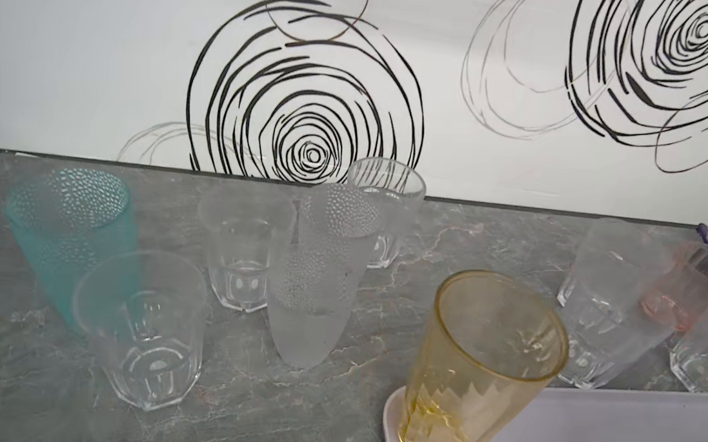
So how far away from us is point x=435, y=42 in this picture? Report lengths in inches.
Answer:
22.2 in
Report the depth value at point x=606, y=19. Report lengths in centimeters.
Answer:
56.9 cm
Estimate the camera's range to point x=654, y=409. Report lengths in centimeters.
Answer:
41.1 cm
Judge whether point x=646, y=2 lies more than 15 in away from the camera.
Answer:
yep
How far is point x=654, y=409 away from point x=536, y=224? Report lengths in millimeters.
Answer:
277 mm
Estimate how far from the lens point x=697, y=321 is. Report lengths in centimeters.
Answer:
45.0 cm
